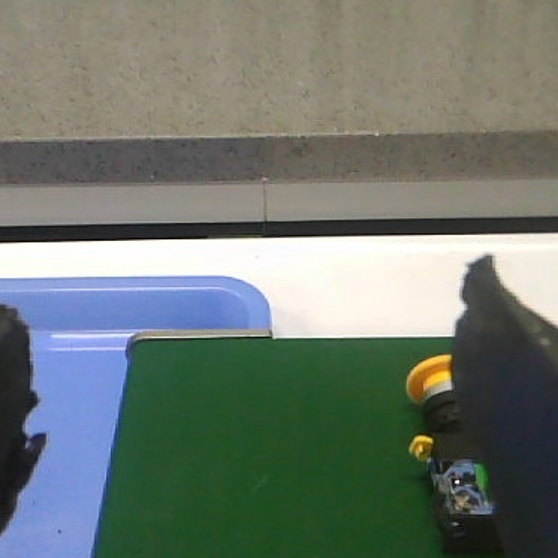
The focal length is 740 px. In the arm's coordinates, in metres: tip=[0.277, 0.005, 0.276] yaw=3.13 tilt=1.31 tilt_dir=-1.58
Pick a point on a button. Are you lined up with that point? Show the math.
Button: pixel (421, 448)
Where the gripper would land if it went straight down: below the image
Error right in the image ≈ 0.085 m
Error up in the image ≈ 0.128 m
Image right, in the arm's axes = (cos(yaw), sin(yaw)) = (cos(3.13), sin(3.13)) = (-1.000, 0.012)
Image up, in the arm's axes = (-sin(yaw), cos(yaw)) = (-0.012, -1.000)
Move = error right · image right + error up · image up = 0.085 · (-1.000, 0.012) + 0.128 · (-0.012, -1.000) = (-0.087, -0.127) m
New position = tip + move = (0.277, 0.005) + (-0.087, -0.127) = (0.190, -0.122) m
Distance to move = √((-0.087)² + (-0.127)²) = 0.154 m
Lined up (within 0.02 m)? 0.154 ≥ 0.02, so no
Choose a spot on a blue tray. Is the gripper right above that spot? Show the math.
Blue tray: pixel (84, 346)
Where the gripper would land if it went straight down: below the image
Error right in the image ≈ -0.098 m
Error up in the image ≈ 0.256 m
Image right, in the arm's axes = (cos(yaw), sin(yaw)) = (cos(3.13), sin(3.13)) = (-1.000, 0.012)
Image up, in the arm's axes = (-sin(yaw), cos(yaw)) = (-0.012, -1.000)
Move = error right · image right + error up · image up = -0.098 · (-1.000, 0.012) + 0.256 · (-0.012, -1.000) = (0.095, -0.257) m
New position = tip + move = (0.277, 0.005) + (0.095, -0.257) = (0.372, -0.252) m
Distance to move = √(0.095² + (-0.257)²) = 0.274 m
Lined up (within 0.02 m)? 0.274 ≥ 0.02, so no
